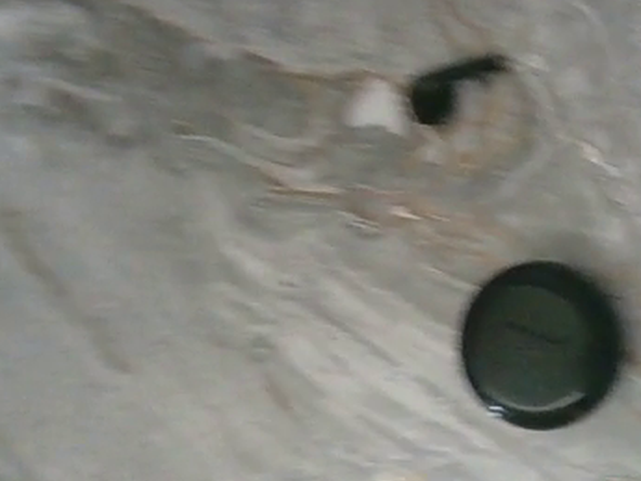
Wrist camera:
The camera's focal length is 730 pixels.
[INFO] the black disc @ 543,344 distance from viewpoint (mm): 196
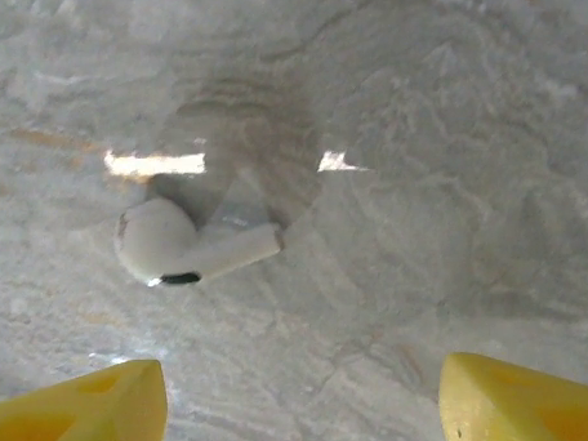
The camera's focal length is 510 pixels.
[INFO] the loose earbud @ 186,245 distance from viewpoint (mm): 99
